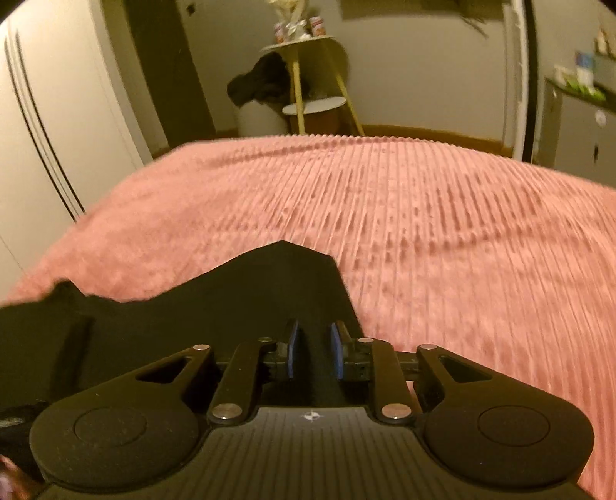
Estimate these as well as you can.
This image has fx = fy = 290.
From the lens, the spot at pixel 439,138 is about 60.3 inches away.
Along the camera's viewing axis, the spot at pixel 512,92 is 41.4 inches out.
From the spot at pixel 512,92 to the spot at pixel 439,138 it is 22.7 inches.
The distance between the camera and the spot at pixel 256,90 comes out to 60.6 inches.
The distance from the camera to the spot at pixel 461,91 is 49.7 inches.
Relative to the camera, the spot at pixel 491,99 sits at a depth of 46.6 inches.
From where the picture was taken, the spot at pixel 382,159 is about 14.2 inches away.
